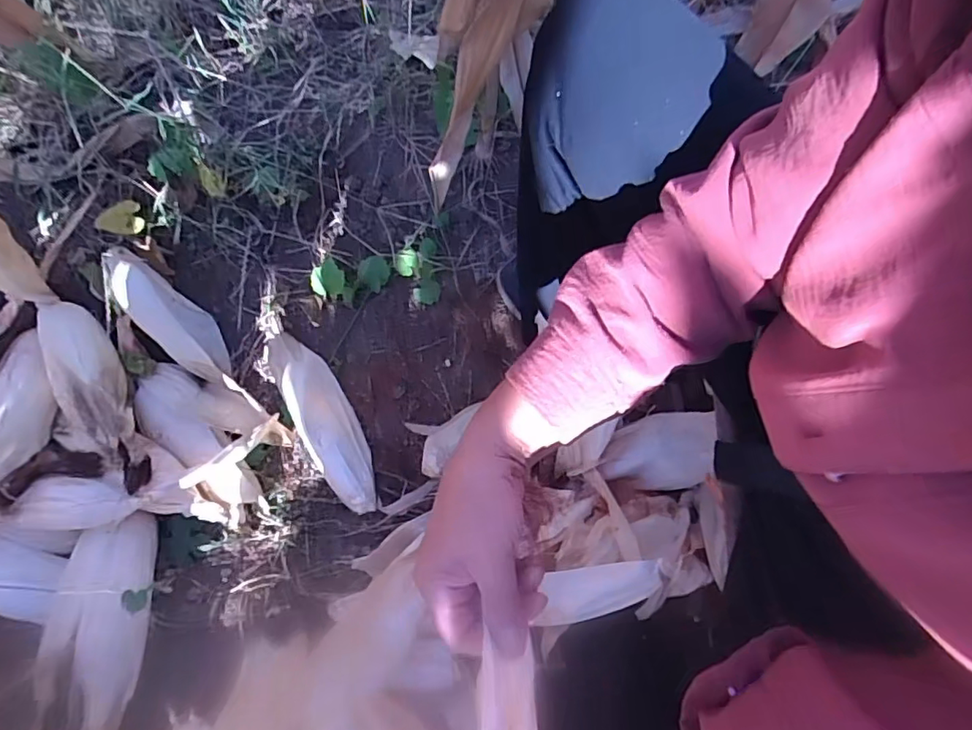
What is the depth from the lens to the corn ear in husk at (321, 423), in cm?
68.2
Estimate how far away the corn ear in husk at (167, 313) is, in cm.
67.8
